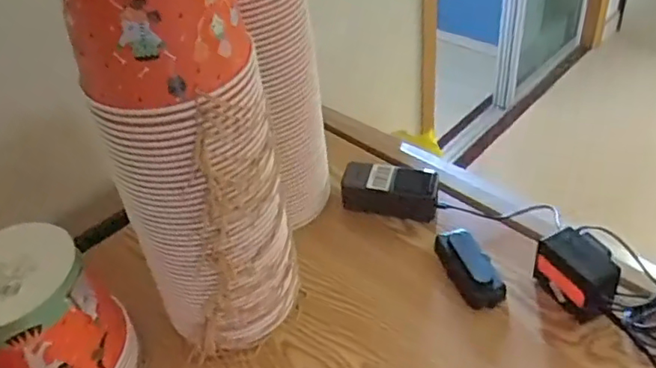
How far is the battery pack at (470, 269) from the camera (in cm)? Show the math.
Endpoints: (448, 231), (494, 307)
True size: about 10.9 cm
Size in pixels = sqrt((494 - 448)^2 + (307 - 231)^2) = 89 px
Focal length: about 580 px
Distance from the camera = focal length * true size / size in pixels = 580 * 10.9 / 89 = 71.0 cm
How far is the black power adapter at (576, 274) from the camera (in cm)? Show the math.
Endpoints: (541, 240), (611, 303)
True size: about 10.8 cm
Size in pixels = sqrt((611 - 541)^2 + (303 - 240)^2) = 94 px
Distance from the camera = focal length * true size / size in pixels = 580 * 10.8 / 94 = 66.6 cm
